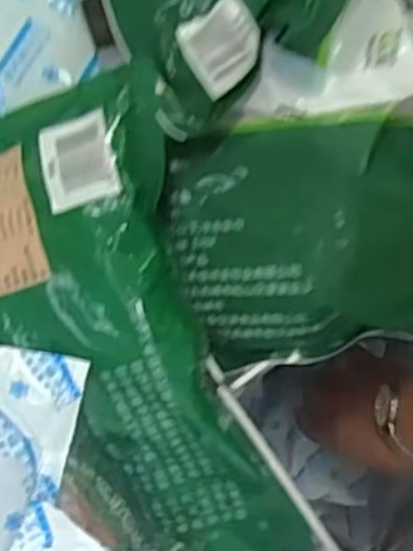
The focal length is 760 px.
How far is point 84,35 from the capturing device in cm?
42.0

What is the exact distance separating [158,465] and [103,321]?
0.280 ft

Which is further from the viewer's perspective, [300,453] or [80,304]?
[300,453]

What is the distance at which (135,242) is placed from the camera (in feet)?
1.217

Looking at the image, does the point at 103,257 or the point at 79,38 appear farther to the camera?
the point at 79,38

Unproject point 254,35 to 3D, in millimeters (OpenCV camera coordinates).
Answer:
(23, -116, 363)

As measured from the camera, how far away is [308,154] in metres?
0.376

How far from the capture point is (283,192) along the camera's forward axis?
1.220ft

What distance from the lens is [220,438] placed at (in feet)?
1.277

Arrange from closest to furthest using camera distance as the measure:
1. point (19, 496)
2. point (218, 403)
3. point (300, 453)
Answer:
point (19, 496), point (218, 403), point (300, 453)

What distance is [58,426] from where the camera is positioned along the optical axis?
0.364 metres

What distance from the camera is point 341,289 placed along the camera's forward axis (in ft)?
1.204

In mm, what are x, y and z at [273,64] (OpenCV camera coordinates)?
(33, -105, 374)

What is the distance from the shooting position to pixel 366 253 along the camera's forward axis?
367 millimetres

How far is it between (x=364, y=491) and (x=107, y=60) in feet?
1.407

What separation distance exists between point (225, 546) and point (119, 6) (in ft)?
0.933

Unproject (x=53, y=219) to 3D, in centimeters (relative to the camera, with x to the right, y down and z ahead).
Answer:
(-7.3, -2.7, 36.7)

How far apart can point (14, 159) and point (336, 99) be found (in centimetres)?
16.2

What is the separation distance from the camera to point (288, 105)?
0.374 m

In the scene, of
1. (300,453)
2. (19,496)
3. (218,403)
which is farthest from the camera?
(300,453)

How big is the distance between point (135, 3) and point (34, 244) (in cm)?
13.2

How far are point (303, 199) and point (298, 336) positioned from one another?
0.227ft

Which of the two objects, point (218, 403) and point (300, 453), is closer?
point (218, 403)
